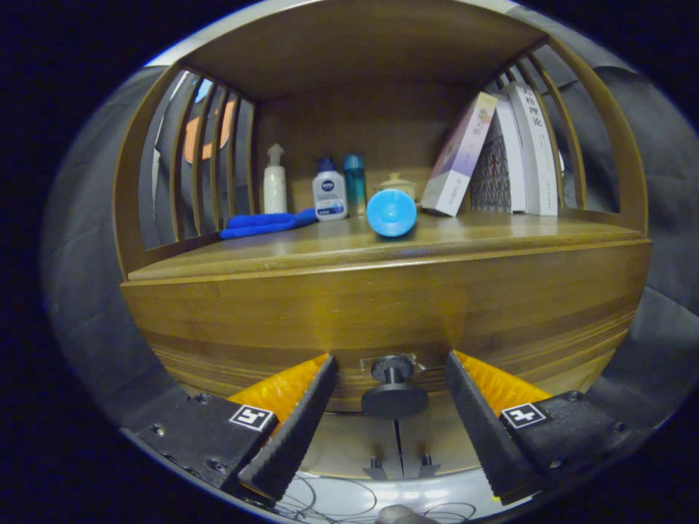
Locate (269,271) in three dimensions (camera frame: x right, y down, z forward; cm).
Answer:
(-4.7, 0.6, 13.0)

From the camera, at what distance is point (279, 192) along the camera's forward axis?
1.388 feet

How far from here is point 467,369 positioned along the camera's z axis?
0.10 meters

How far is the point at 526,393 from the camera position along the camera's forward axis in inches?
2.61

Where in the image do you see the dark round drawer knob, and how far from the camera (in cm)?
(395, 389), 9.8 cm

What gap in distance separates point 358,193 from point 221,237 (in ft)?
0.87

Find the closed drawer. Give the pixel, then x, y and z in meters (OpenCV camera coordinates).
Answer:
[384, 313], at (0.019, 0.032, 0.124)

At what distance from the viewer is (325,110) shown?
1.318ft

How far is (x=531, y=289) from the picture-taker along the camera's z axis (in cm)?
10.9

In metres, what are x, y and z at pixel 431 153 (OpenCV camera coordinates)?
(0.154, -0.252, 0.403)

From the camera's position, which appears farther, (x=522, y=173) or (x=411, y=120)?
(x=411, y=120)

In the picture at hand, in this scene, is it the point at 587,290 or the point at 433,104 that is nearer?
the point at 587,290

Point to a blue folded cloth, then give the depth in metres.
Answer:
[264,223], 0.342 metres

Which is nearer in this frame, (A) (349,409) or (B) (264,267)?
(B) (264,267)

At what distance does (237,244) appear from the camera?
240mm

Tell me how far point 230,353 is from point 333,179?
360 mm

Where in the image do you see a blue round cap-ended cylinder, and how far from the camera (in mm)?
[391,212], 145 mm

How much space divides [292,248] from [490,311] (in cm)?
13.3

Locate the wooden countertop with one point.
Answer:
(501,233)

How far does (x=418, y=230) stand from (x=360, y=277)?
0.08 m

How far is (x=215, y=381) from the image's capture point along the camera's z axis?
0.547 ft

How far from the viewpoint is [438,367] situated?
0.434 feet
